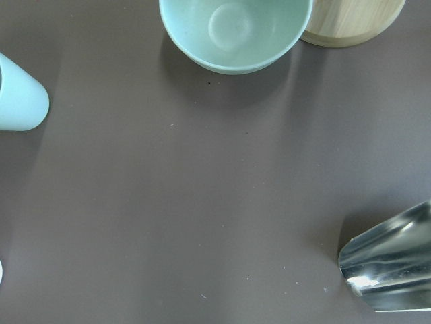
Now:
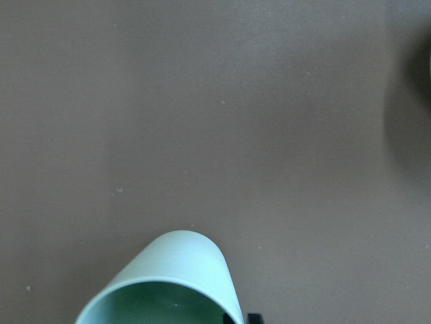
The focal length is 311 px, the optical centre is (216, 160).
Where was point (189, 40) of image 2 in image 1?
out of view
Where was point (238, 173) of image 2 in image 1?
[70, 57]
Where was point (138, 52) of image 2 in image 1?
out of view
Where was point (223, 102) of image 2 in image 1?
[72, 14]
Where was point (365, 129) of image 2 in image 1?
[150, 45]
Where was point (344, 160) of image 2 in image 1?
[134, 61]
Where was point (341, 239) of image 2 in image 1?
[122, 109]
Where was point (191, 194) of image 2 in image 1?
[40, 65]
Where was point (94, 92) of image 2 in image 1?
out of view
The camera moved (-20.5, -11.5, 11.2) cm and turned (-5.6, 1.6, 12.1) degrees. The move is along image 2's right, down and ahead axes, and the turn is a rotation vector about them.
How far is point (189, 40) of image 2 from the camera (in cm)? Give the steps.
Same point in image 1: out of view, so can't triangulate
Depth ≈ 20.6 cm
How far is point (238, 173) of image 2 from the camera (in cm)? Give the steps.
Same point in image 1: (70, 57)
Lens distortion: small
Without the rotation = (70, 57) rotated by (5.6, -1.6, -12.1) degrees = (32, 57)
Disparity in x = 32 - 238 = -206 px
Pixels from centre = 32 - 216 = -184 px
Depth = (focal length * move right - pixels from centre * move ahead) / disparity = (311 * (-20.5) - (-184) * 11.2) / (-206) = (-6375.5 - (-2060.8)) / (-206) = -4314.7 / (-206) = 20.9 cm
